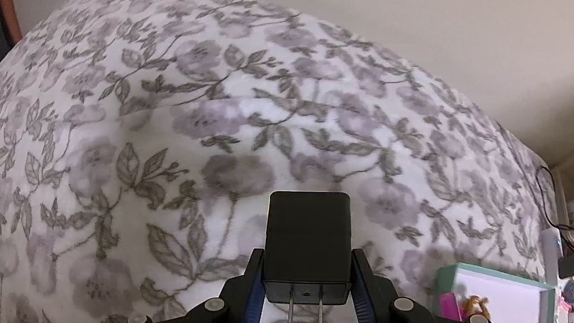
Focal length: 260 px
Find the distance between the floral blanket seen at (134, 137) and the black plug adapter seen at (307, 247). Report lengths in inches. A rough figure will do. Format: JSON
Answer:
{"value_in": 9}
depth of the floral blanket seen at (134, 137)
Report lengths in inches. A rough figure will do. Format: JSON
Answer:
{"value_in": 9}
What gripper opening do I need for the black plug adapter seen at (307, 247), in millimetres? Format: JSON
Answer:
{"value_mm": 37}
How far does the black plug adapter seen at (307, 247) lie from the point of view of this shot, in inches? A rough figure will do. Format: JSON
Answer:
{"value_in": 4}
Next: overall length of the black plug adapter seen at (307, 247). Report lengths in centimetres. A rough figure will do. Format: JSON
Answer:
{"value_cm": 5}
